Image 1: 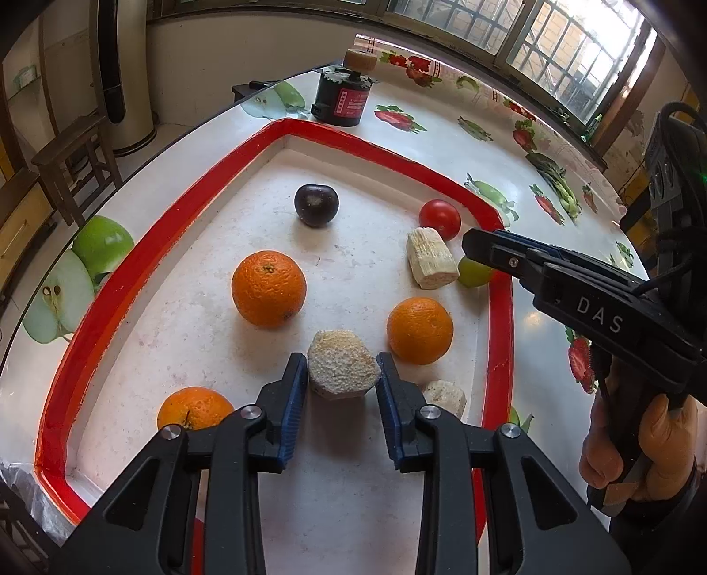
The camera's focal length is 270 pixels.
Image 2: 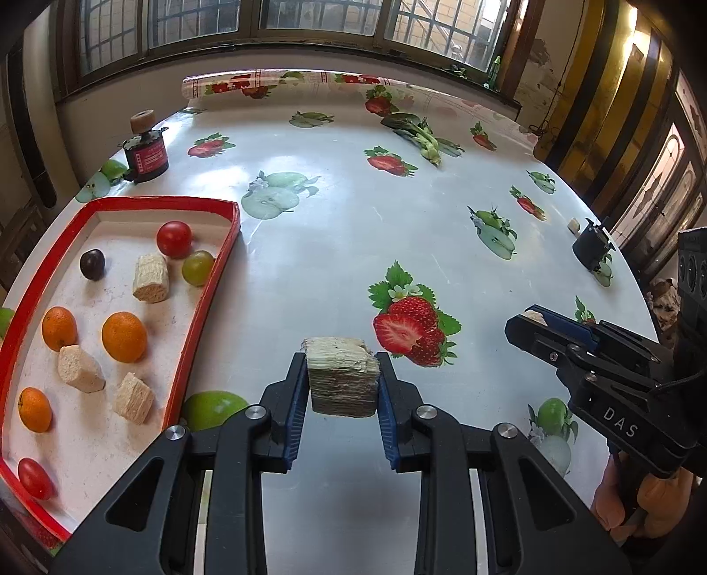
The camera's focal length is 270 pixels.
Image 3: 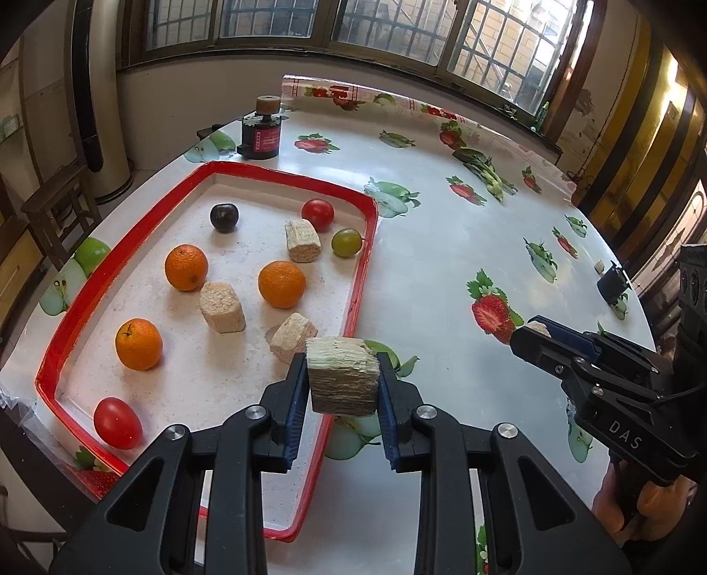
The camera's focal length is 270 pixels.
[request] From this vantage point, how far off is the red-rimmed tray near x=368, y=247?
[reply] 231 millimeters
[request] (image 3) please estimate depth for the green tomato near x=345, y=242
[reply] 241 millimeters
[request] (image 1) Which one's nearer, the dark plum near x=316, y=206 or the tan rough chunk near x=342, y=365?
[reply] the tan rough chunk
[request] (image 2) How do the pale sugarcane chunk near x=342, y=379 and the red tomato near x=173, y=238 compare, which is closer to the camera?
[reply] the pale sugarcane chunk
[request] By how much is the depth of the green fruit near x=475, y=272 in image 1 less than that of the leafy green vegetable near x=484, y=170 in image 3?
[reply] 304 millimeters
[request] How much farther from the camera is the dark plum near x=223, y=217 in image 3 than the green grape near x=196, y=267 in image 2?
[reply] 48 millimeters
